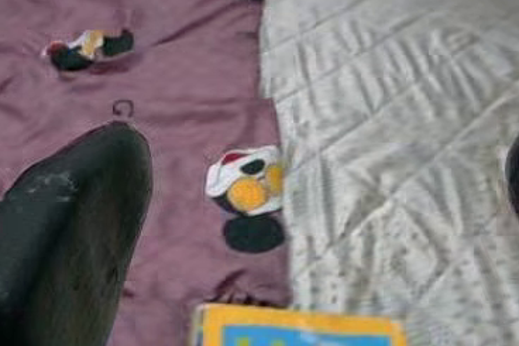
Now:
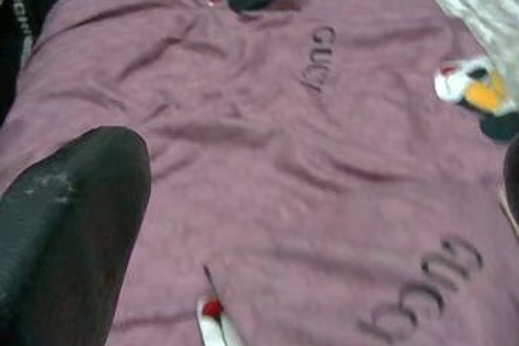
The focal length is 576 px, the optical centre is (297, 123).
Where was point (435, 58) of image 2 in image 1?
[222, 144]
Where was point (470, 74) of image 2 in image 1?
[243, 167]
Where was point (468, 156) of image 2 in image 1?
[192, 263]
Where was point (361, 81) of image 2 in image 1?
hidden
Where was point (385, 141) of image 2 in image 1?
hidden
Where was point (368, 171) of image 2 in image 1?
hidden
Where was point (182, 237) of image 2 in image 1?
out of view
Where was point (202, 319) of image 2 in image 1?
out of view
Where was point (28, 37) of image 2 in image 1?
out of view
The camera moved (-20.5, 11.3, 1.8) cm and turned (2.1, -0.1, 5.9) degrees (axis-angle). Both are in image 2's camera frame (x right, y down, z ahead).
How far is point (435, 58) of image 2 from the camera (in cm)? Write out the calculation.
Match in image 1: (222, 144)
Lens distortion: small
With the camera's turn undone = (222, 144) rotated by (-2.1, 0.1, -5.9) degrees = (227, 173)
Disparity in x = 227 - 435 = -208 px
Pixels from centre = 227 - 297 = -70 px
Depth = (focal length × move right - pixels from centre × move ahead) / disparity = (576 × (-20.5) - (-70) × 1.8) / (-208) = (-11808 - (-126)) / (-208) = -11682 / (-208) = 56.2 cm
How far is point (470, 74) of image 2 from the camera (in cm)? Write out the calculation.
Match in image 1: (243, 167)
Lens distortion: small
With the camera's turn undone = (243, 167) rotated by (-2.1, 0.1, -5.9) degrees = (250, 194)
Disparity in x = 250 - 470 = -220 px
Pixels from centre = 250 - 297 = -47 px
Depth = (focal length × move right - pixels from centre × move ahead) / disparity = (576 × (-20.5) - (-47) × 1.8) / (-220) = (-11808 - (-84.6)) / (-220) = -11723.4 / (-220) = 53.3 cm
